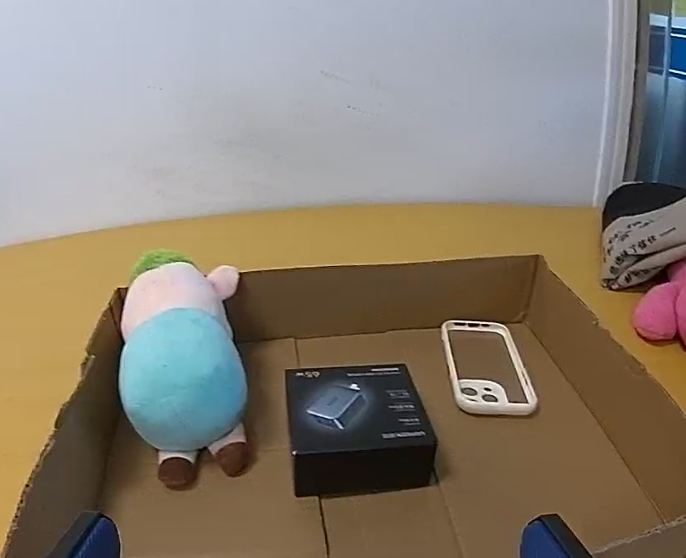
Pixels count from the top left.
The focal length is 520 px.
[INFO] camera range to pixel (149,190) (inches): 35.0
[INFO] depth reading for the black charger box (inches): 13.7
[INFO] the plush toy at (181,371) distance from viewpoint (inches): 13.7
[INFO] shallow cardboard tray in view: yep
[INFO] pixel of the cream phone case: (489,367)
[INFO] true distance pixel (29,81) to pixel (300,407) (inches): 31.5
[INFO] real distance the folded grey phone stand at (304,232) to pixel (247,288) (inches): folded grey phone stand not visible
